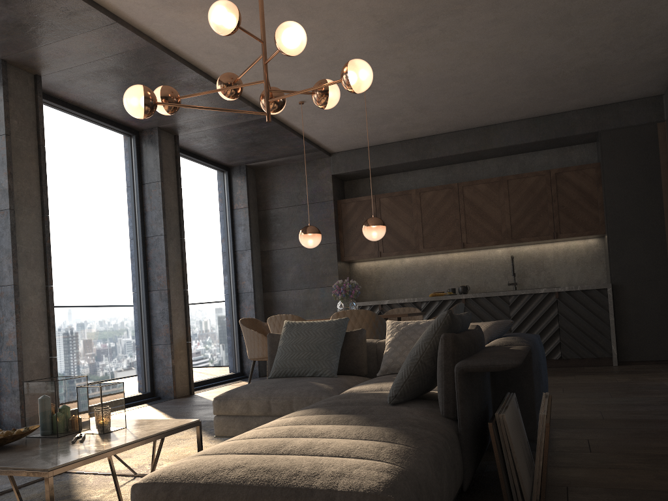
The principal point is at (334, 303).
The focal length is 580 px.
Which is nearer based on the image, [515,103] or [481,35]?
[481,35]

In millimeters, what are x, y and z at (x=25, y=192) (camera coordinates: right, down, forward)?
(-2537, -908, 4732)

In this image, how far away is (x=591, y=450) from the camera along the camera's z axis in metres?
3.01

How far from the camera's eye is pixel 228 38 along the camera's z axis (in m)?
4.60

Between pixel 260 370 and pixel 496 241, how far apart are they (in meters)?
3.67

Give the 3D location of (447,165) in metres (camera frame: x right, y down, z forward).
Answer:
(1.56, -1.90, 7.92)

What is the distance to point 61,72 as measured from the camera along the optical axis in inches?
192

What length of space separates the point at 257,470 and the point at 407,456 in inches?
18.1

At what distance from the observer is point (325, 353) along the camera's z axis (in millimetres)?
3959

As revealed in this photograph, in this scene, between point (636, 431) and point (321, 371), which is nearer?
point (636, 431)

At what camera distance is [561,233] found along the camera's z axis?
7067mm

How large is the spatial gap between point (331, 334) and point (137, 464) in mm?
1516

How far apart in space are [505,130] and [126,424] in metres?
6.01

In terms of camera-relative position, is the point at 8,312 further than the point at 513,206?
No

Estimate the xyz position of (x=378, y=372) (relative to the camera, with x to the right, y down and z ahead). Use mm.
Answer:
(301, 469, 3884)

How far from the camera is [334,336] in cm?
403

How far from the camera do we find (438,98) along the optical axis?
6220 mm

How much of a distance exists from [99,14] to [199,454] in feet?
11.5

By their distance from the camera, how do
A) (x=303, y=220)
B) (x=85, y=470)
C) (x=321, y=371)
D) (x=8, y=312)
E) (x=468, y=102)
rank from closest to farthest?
1. (x=85, y=470)
2. (x=321, y=371)
3. (x=8, y=312)
4. (x=468, y=102)
5. (x=303, y=220)

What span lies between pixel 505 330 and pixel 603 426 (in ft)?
2.87

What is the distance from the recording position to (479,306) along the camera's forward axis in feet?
23.6

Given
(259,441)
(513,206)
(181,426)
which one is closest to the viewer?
(259,441)

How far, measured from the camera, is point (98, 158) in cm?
590
